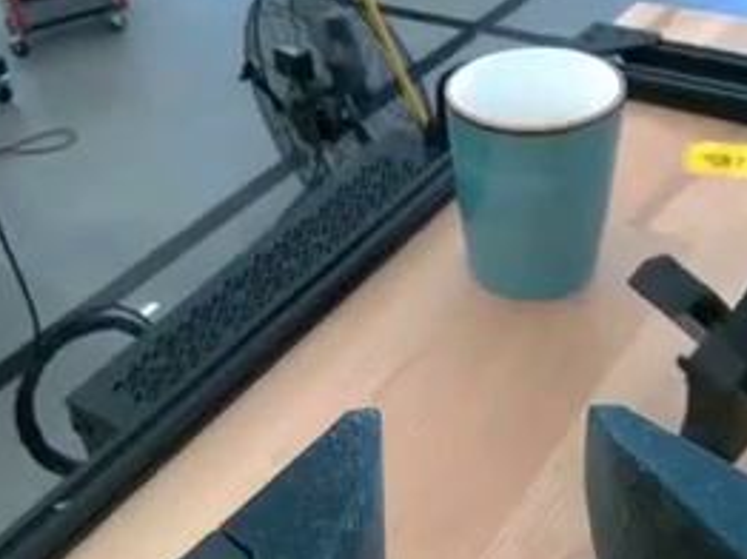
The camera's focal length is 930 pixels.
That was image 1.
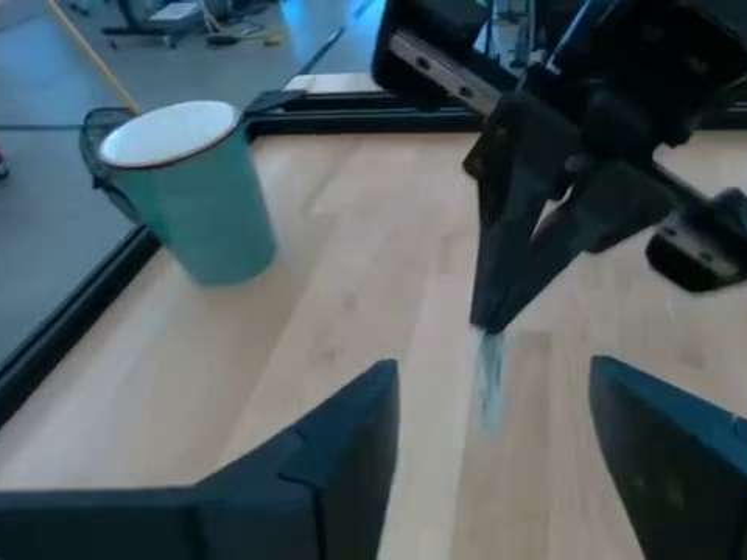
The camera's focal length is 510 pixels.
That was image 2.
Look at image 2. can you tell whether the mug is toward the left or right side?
Left.
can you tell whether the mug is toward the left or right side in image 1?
Right.
